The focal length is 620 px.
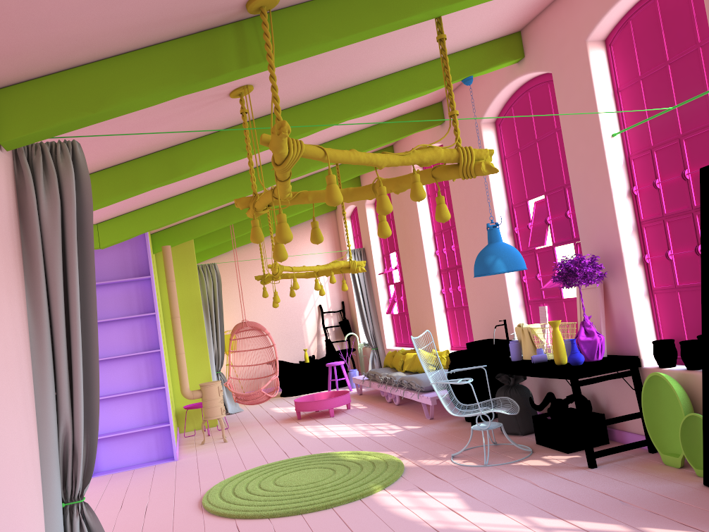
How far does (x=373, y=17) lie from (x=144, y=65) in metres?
1.38

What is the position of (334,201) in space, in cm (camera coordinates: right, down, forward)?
(-11, -35, 341)

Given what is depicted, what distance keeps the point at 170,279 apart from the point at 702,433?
666cm

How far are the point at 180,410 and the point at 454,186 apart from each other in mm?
5553

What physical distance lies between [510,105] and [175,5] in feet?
16.0

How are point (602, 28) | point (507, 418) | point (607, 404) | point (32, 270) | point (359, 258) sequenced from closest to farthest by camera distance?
point (32, 270) < point (602, 28) < point (607, 404) < point (507, 418) < point (359, 258)

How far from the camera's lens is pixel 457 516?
4.42 metres

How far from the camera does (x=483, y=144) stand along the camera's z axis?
7.47 meters

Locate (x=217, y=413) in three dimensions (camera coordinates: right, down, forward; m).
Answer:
(-1.90, 2.04, 8.62)

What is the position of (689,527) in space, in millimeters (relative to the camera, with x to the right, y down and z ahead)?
(1978, 1543, 3674)

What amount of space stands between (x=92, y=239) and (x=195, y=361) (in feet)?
22.4

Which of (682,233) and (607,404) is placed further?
(607,404)

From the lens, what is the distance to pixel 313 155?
344cm

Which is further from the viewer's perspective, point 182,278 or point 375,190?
point 182,278

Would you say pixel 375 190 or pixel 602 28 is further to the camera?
pixel 602 28

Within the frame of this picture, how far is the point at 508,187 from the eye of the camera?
7.42 meters

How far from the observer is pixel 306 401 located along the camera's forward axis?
367 inches

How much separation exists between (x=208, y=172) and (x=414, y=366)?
4299 millimetres

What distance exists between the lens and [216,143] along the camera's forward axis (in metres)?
5.50

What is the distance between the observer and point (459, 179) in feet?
26.8

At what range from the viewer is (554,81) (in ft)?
19.7

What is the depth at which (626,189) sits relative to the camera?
215 inches

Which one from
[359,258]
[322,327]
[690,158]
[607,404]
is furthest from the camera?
[322,327]
